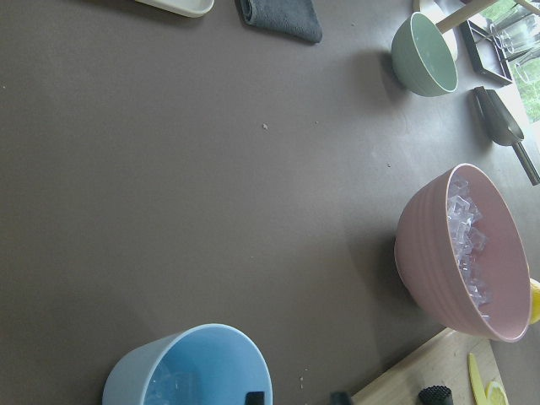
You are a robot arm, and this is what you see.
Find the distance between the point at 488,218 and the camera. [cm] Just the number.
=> 51.3
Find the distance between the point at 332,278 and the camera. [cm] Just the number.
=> 39.7
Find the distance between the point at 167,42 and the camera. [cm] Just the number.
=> 34.2
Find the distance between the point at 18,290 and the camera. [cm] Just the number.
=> 22.4
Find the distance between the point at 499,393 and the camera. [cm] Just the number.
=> 51.6
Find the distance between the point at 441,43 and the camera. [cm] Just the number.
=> 65.2
